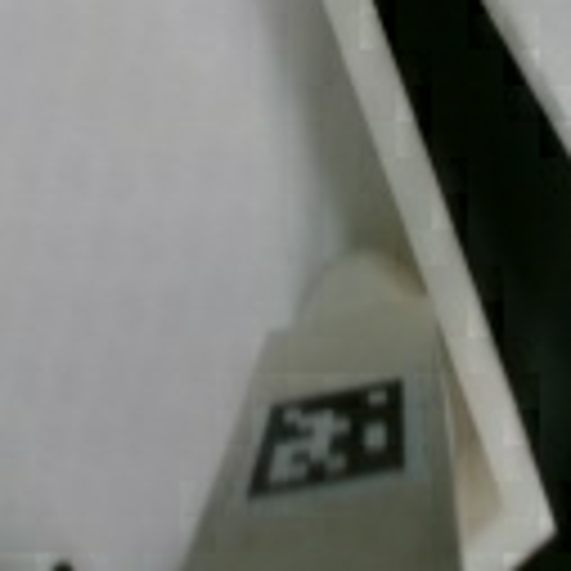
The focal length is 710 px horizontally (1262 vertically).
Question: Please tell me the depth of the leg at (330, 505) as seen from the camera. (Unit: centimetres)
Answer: Maybe 8.0 centimetres.

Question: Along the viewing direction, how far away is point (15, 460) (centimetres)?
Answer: Approximately 17.0 centimetres.

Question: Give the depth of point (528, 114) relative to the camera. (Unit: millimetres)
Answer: Maybe 144 millimetres.

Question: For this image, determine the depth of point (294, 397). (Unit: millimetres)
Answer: About 107 millimetres.

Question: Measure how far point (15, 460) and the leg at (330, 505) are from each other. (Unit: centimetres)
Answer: I'd say 11.3 centimetres.

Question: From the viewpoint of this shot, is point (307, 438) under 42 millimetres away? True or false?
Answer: false

